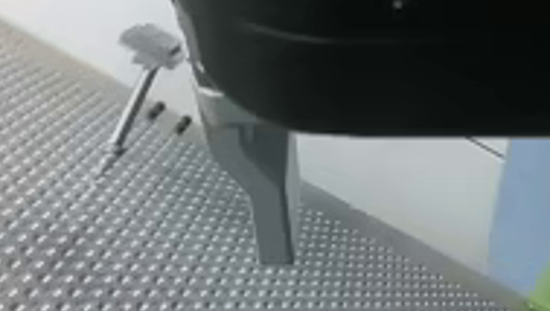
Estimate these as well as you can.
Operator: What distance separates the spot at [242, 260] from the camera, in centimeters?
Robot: It's 71.0 centimeters away.
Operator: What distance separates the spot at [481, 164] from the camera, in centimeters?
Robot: It's 136.0 centimeters away.
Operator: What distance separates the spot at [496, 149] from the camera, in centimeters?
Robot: It's 135.3 centimeters away.
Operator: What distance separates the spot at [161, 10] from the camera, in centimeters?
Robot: It's 136.5 centimeters away.
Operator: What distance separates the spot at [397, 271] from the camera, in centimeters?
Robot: It's 83.3 centimeters away.
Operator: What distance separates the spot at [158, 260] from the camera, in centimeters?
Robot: It's 64.9 centimeters away.
